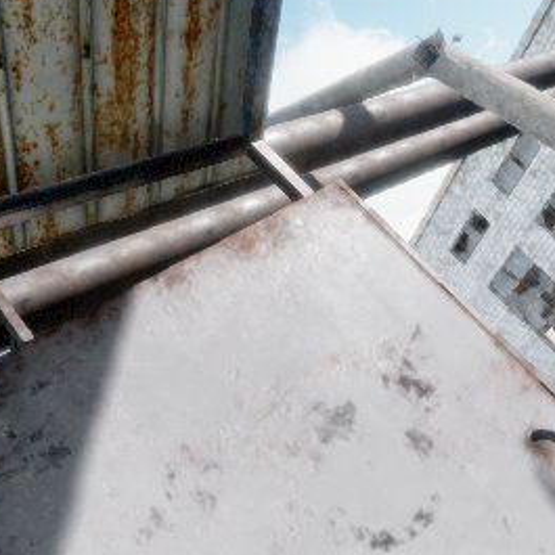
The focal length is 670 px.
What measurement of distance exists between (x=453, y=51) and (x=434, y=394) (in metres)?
5.52

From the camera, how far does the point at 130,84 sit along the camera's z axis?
93.1 inches

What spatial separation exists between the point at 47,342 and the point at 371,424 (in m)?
0.74

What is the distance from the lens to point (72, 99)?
2.27 meters

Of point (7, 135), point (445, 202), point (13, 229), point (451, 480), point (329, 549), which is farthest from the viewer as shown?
point (445, 202)

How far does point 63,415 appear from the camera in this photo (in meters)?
1.51

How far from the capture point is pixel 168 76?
2440mm

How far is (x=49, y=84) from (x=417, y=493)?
5.32ft

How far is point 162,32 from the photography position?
7.59 ft

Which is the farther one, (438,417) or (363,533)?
(438,417)

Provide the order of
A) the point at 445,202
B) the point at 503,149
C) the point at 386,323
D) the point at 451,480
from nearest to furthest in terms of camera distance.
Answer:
the point at 451,480 < the point at 386,323 < the point at 503,149 < the point at 445,202

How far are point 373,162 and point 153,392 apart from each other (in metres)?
7.43

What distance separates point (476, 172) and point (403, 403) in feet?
92.5

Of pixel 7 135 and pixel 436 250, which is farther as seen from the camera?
pixel 436 250

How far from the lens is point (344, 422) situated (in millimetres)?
1545

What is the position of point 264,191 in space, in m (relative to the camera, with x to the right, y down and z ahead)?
(-0.09, -0.99, 7.76)

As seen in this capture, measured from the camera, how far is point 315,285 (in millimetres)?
1748

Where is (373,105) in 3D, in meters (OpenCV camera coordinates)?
(1.16, -2.03, 7.70)

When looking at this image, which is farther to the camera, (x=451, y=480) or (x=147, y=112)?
(x=147, y=112)

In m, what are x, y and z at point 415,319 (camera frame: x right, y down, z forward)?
(0.37, 0.11, 1.72)

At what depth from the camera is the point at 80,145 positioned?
2392 mm

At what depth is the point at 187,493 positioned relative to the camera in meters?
1.44

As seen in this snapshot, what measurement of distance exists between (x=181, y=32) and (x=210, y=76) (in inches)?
9.1
